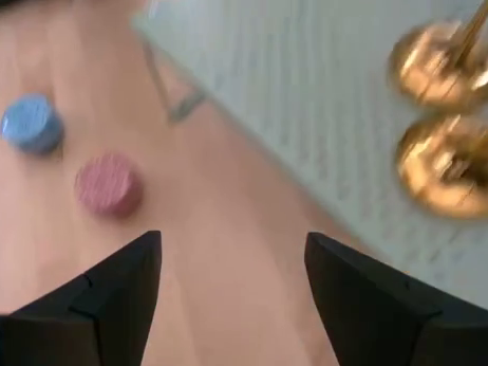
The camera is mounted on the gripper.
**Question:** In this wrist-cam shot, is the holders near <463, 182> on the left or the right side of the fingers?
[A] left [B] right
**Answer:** [B] right

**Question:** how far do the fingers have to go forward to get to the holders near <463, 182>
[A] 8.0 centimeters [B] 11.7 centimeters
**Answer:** [A] 8.0 centimeters

